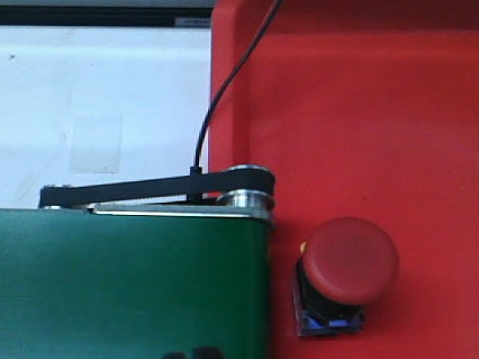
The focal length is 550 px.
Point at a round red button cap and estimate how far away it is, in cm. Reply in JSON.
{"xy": [351, 261], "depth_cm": 22.8}
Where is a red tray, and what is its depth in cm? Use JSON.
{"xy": [394, 105], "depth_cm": 33.7}
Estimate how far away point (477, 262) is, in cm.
30.0
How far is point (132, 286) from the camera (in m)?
0.233
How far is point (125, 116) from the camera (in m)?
0.346
